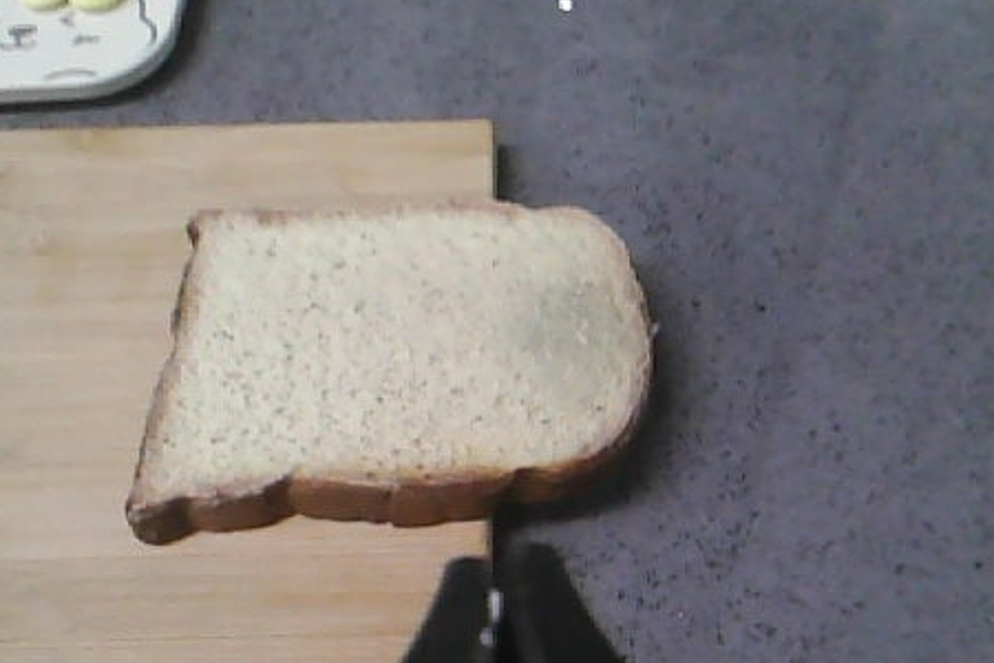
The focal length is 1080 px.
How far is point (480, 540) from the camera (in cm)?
28.5
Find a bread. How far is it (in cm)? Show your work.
Pixel: (394, 363)
Edge pixels: (159, 378), (651, 359)
Span in pixels = sqrt((651 - 159)^2 + (378 - 359)^2) = 492 px
Physical span ≈ 13.6 cm
Distance = focal length * physical span / span in pixels = 1080 * 13.6 / 492 = 29.9 cm
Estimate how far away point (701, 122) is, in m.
0.407
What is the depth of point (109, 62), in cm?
43.7
